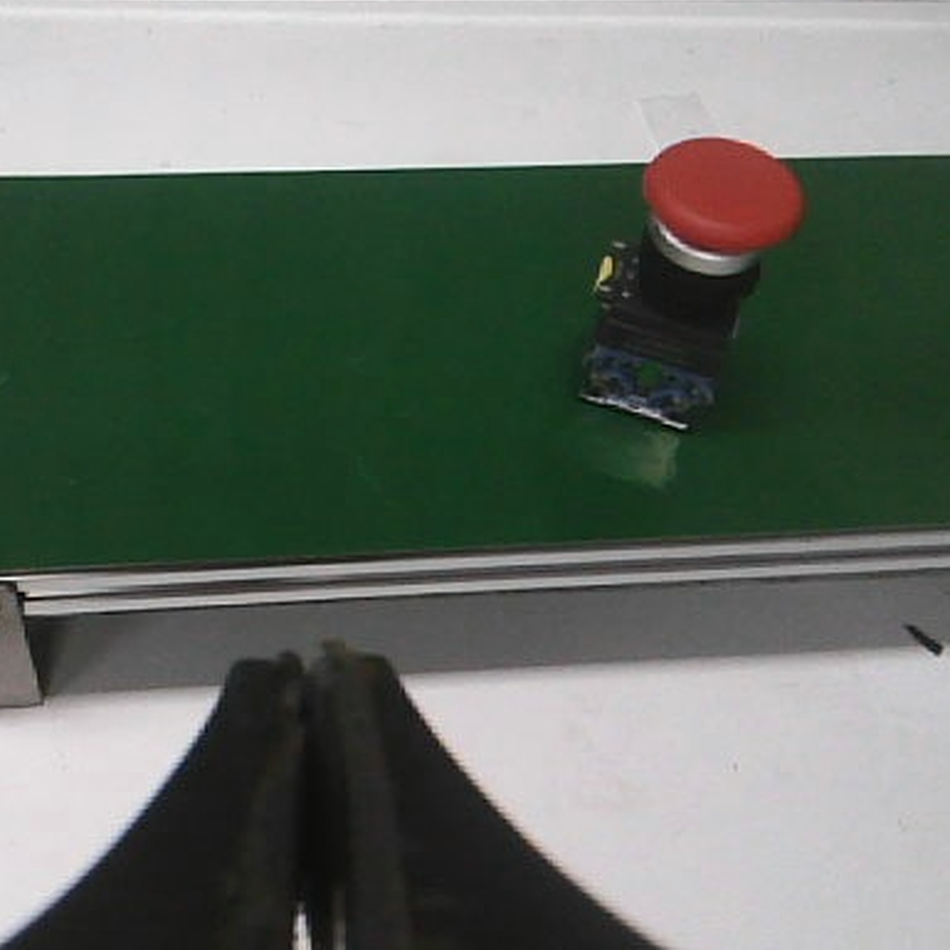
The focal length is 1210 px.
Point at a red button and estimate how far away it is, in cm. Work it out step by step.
Location: (719, 193)
Edges: (645, 196), (803, 196)
Apparent span = 803 - 645 = 158 px
True span ~ 3.9 cm
Depth = focal length * true span / apparent span = 1210 * 3.9 / 158 = 29.9 cm
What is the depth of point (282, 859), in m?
0.084
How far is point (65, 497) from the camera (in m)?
0.320
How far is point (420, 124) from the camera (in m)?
0.526
